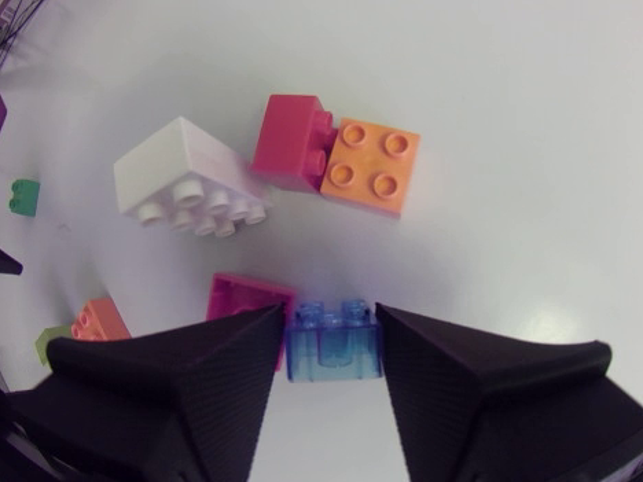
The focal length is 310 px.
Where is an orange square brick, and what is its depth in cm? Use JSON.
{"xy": [368, 170], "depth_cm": 11.1}
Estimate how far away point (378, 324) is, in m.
0.100
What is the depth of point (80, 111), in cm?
17.9
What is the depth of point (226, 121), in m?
0.146
